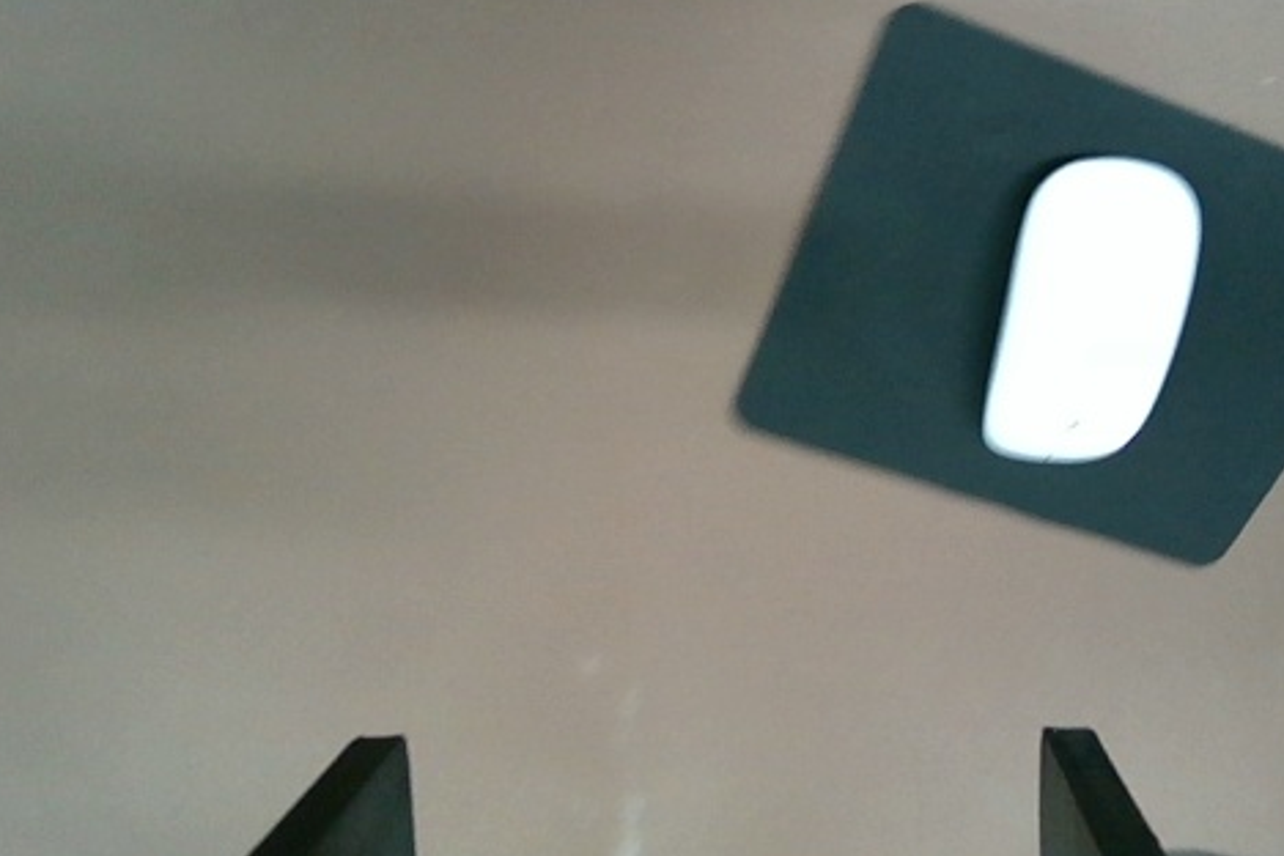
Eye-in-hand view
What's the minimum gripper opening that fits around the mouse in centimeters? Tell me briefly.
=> About 6.1 cm.
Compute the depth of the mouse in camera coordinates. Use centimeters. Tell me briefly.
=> Its depth is about 34.0 cm.
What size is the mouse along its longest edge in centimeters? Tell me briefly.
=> About 10.9 cm.
